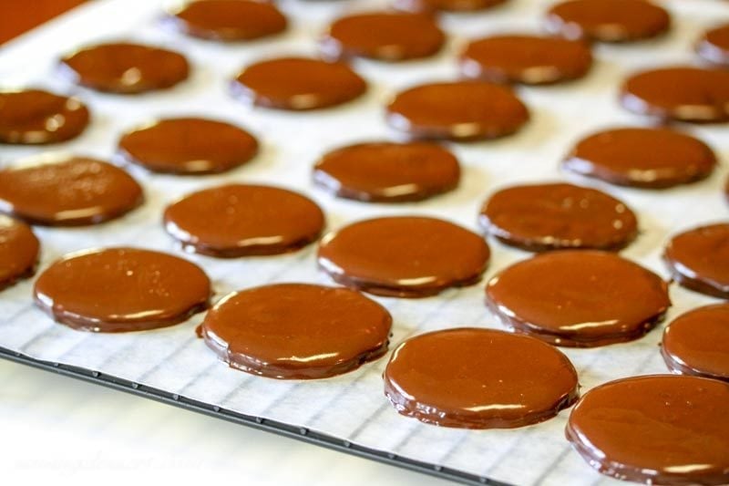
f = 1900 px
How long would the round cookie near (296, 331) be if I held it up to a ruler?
~51 millimeters.
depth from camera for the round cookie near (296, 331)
~505 millimeters.
